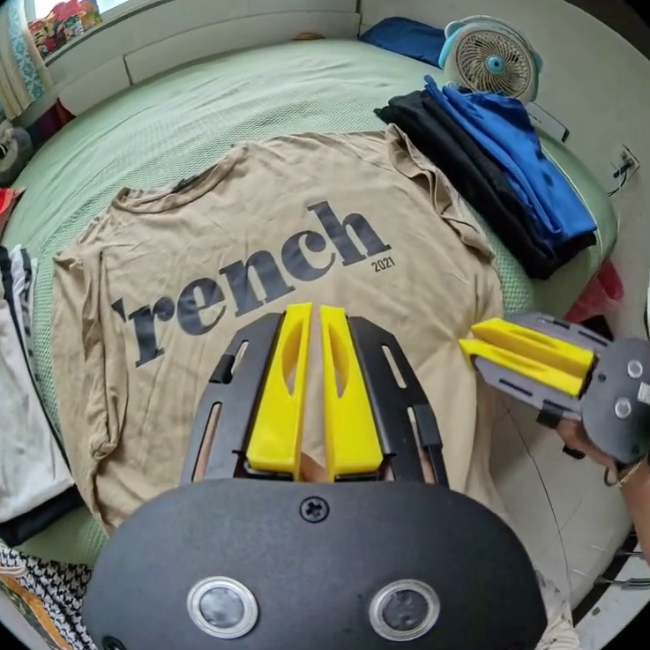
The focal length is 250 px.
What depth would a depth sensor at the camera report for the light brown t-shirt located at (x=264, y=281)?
about 26.5 centimeters

